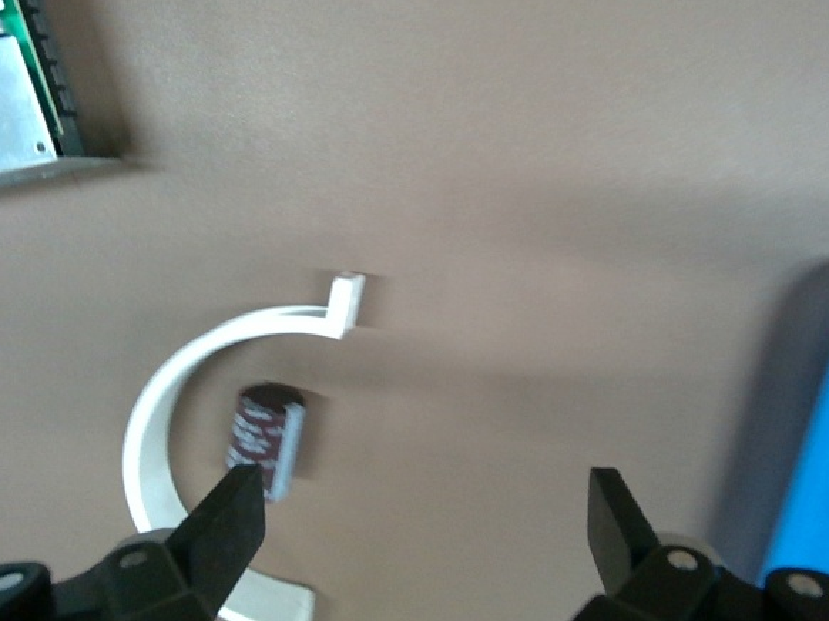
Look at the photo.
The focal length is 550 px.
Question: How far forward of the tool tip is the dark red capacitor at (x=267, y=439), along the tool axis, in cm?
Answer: 7.3 centimeters.

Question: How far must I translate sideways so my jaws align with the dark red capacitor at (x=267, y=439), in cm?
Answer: Left 7.3 centimeters.

